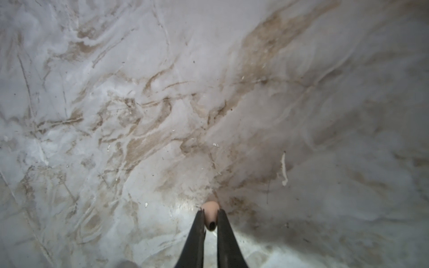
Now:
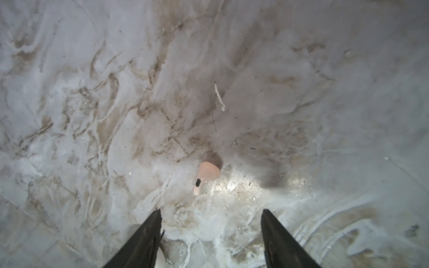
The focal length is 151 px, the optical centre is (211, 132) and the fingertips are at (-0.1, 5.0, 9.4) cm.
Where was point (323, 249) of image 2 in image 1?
out of view
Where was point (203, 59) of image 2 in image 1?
[279, 123]
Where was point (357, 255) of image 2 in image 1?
out of view
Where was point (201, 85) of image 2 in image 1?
[266, 148]
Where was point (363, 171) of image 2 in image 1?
out of view
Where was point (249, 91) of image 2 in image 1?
[323, 177]
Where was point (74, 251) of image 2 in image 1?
[46, 257]
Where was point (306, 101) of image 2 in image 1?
[393, 217]
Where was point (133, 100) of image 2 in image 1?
[181, 133]
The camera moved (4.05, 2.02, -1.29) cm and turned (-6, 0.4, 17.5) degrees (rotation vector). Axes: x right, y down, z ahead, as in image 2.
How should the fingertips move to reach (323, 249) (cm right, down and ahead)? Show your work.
In image 1: out of view, so can't triangulate
Depth by eye ≈ 11.3 cm
Right of the camera ≈ 8.4 cm
Down from the camera ≈ 8.3 cm
From the fingertips = (right, down, depth) - fingertips = (8.4, 8.3, 11.3) - (-0.1, 5.0, 9.4) = (8.5, 3.3, 1.9) cm
Is that point where the fingertips would close? no
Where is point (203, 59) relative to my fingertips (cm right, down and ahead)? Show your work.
In image 1: (279, 123)
Lens distortion: small
Without the rotation = (279, 123) rotated by (6, -0.4, -17.5) degrees = (271, 87)
Shift in x = 271 - 203 = 68 px
Pixels from centre = 271 - 211 = 60 px
Depth = (focal length × move right - pixels from centre × move ahead) / shift = (151 × 4.05 - 60 × (-1.29)) / 68 = (611.55 - (-77.4)) / 68 = 688.95 / 68 = 10.1 cm
Right of the camera ≈ -0.5 cm
Down from the camera ≈ -4.6 cm
From the fingertips = (right, down, depth) - fingertips = (-0.5, -4.6, 10.1) - (-0.1, 5.0, 9.4) = (-0.4, -9.6, 0.7) cm
Is that point where the fingertips would close? no
